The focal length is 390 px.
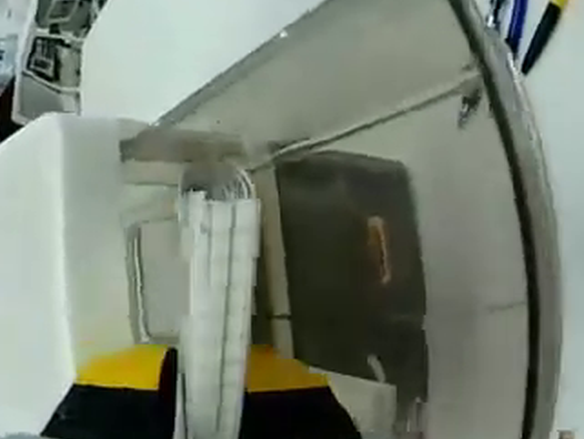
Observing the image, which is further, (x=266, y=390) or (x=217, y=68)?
(x=217, y=68)

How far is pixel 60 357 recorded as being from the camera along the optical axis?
0.096 m

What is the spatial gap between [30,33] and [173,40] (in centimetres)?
318.9

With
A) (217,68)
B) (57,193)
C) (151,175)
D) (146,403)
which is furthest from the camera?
(217,68)

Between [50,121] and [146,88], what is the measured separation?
52.2 centimetres

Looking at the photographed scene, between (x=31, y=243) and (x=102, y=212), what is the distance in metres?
0.029

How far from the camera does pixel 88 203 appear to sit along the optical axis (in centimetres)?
10.6

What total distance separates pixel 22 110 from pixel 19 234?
1.792 m

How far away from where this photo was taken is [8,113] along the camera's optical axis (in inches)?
58.16

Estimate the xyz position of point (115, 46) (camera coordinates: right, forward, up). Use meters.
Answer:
(-0.361, 0.684, 0.362)

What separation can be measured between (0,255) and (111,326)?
2.69 inches

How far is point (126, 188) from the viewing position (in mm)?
116

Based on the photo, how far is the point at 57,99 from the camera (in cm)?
164.4

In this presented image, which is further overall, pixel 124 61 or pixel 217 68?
pixel 124 61

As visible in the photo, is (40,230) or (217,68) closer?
(40,230)

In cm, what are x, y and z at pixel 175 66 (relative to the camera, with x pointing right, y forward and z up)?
(-16.1, 49.8, 21.8)

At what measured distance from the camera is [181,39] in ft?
1.588

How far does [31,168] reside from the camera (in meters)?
0.107

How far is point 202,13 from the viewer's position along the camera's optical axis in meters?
0.443

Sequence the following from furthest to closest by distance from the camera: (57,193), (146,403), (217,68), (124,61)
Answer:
(124,61)
(217,68)
(57,193)
(146,403)

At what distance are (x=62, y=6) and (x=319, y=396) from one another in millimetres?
3744

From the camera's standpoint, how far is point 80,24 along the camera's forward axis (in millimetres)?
3047

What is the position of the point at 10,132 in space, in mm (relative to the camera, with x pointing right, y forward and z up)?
(-1398, 1507, 411)
